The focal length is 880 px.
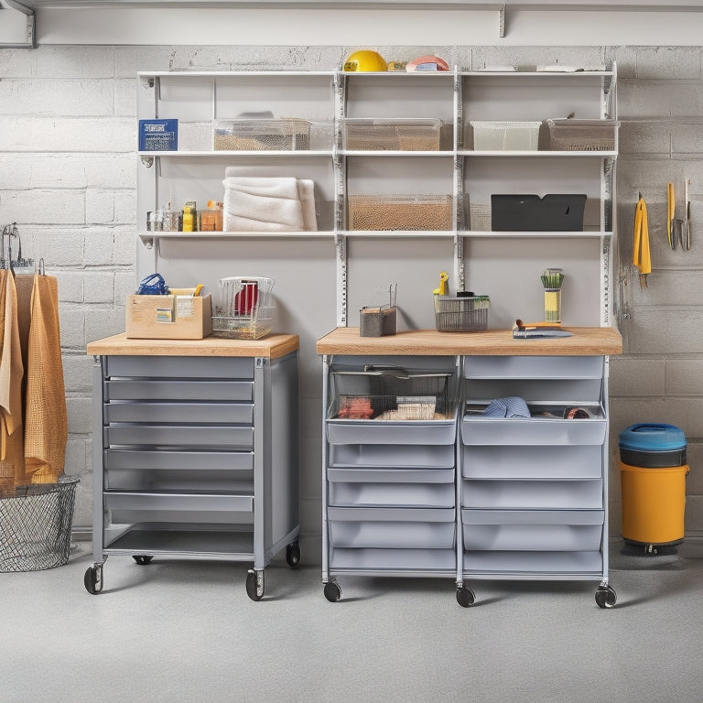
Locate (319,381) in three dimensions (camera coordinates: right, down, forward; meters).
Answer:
(-0.16, 0.15, 4.29)

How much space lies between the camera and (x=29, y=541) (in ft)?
13.2

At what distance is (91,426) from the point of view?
4340 mm

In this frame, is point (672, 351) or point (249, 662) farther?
point (672, 351)

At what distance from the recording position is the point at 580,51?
4.16 m

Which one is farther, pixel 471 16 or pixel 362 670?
pixel 471 16

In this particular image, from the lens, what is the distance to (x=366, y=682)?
2846 mm

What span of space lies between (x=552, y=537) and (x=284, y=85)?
2.41 metres

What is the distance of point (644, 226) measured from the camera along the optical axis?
4078 millimetres

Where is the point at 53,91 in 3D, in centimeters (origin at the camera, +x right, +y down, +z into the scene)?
(-145, -126, 425)

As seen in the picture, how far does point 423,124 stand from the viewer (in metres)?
3.94

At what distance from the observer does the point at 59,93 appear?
425 centimetres

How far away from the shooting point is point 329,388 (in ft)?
12.3

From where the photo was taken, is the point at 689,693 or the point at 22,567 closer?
the point at 689,693

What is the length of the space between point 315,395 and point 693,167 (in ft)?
6.92

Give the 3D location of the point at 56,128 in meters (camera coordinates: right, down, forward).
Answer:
(-1.44, -1.09, 4.27)

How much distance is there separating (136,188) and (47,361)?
0.95 metres

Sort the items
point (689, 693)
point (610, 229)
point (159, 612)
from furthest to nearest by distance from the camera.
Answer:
point (610, 229) → point (159, 612) → point (689, 693)

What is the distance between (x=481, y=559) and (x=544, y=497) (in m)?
0.36

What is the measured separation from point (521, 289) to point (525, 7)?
1.33m

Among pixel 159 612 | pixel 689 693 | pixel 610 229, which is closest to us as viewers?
pixel 689 693

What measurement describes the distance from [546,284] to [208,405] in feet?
5.43

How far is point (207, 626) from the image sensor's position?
10.9ft
